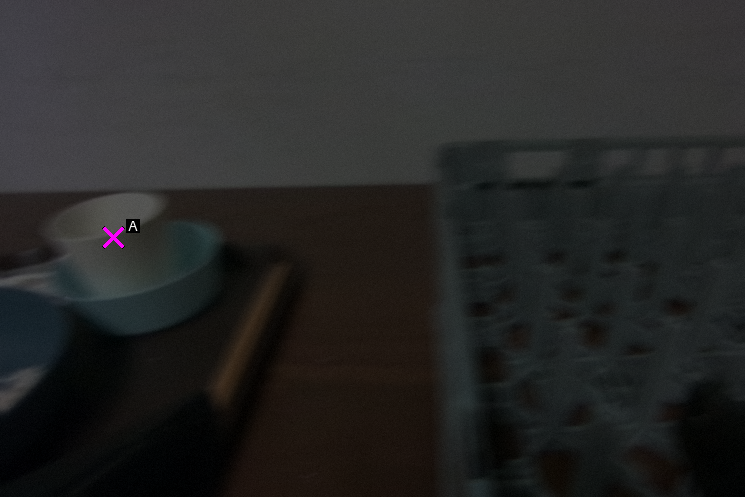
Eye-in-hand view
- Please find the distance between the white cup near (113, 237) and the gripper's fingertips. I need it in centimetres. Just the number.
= 32.3
